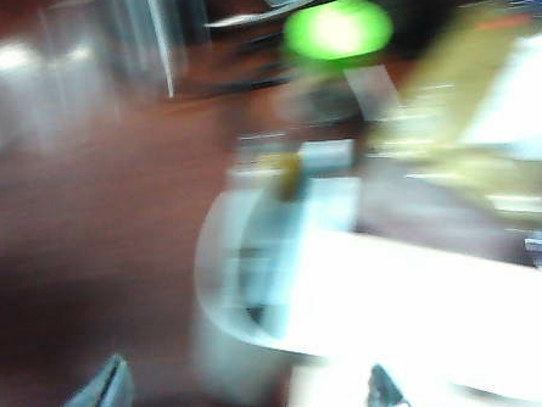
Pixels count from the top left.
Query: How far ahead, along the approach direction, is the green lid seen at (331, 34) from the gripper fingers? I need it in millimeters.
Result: 306mm
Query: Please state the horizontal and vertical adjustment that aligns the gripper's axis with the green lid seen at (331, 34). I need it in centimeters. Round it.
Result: 3cm right, 4cm down
